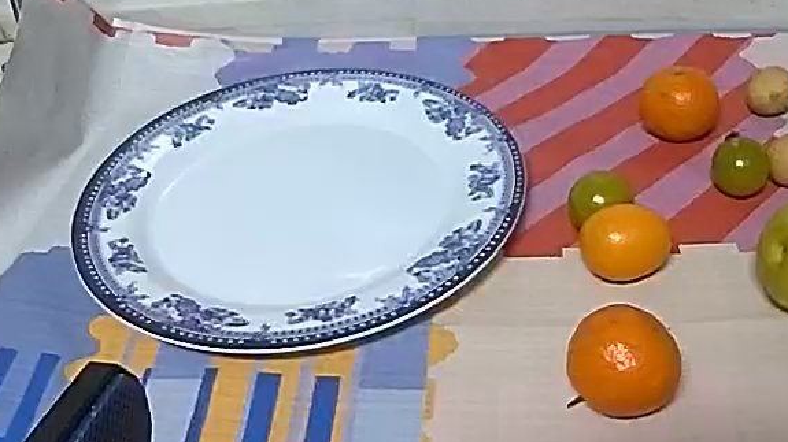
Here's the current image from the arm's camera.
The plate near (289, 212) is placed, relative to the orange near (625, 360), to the left in this shot.
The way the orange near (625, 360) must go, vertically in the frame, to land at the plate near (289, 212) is up.
